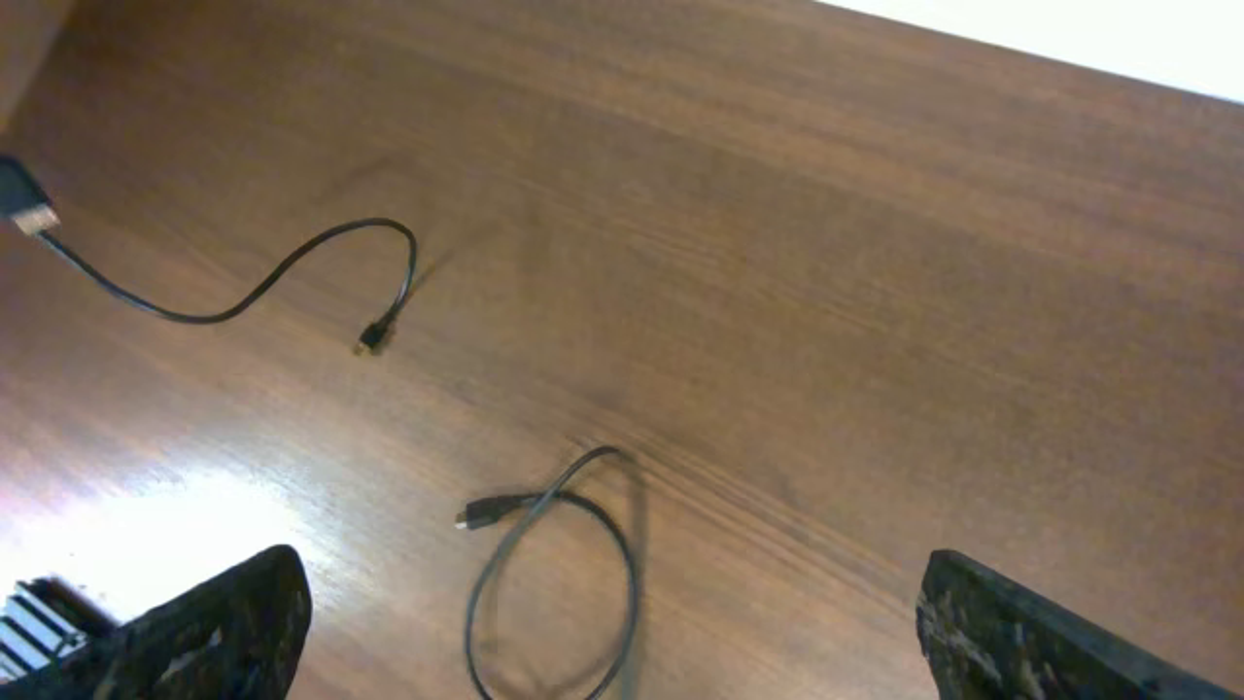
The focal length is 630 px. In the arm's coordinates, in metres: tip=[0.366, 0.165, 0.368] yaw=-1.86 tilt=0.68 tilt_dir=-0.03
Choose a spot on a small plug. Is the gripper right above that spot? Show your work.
Small plug: at (490, 508)
Spot straight below the gripper: (725, 513)
Offset right in the picture: about -0.182 m
Offset up in the picture: about 0.002 m
Picture right, in the arm's axes = (cos(yaw), sin(yaw)) = (cos(-1.86), sin(-1.86)) = (-0.285, -0.958)
Picture up, in the arm's axes = (-sin(yaw), cos(yaw)) = (0.958, -0.285)
Move = offset right * picture right + offset up * picture up = -0.182 * (-0.285, -0.958) + 0.002 * (0.958, -0.285) = (0.054, 0.174) m
New position = tip + move = (0.366, 0.165) + (0.054, 0.174) = (0.420, 0.339) m
Distance to move = sqrt(0.054^2 + 0.174^2) = 0.182 m
Lined up (within 0.02 m)? 0.182 >= 0.02, so no
